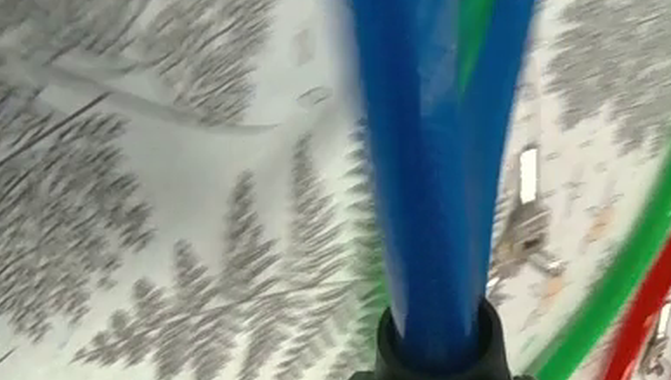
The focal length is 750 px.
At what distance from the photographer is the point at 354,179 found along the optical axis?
0.679 feet

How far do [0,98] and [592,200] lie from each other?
226 millimetres

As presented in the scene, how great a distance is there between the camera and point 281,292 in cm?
20.4

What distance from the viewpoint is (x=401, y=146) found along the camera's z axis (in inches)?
3.49

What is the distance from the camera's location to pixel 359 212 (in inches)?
8.37

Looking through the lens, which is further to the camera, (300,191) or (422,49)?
(300,191)

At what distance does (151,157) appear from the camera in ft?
0.546

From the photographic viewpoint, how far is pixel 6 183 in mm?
150

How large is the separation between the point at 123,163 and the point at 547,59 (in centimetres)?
14.3

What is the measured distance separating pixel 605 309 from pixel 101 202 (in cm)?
24.9

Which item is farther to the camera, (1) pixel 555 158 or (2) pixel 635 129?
(2) pixel 635 129

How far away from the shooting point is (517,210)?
264 mm

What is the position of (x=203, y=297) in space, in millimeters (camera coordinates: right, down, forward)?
(-31, 27, 187)

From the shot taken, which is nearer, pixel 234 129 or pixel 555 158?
pixel 234 129

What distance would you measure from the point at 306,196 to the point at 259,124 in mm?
26

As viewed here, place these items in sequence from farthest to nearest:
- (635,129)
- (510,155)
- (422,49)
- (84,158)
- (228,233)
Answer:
(635,129), (510,155), (228,233), (84,158), (422,49)

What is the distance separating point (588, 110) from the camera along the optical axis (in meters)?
0.272

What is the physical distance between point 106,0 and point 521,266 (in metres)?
0.183

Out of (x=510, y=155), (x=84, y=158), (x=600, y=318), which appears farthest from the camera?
(x=600, y=318)

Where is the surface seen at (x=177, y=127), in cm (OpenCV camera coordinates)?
(-3.2, -1.3, 16.8)

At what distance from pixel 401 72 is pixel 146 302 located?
11.2 cm

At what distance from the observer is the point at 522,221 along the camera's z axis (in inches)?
10.61

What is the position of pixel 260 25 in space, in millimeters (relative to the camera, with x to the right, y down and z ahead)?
(-15, -35, 172)
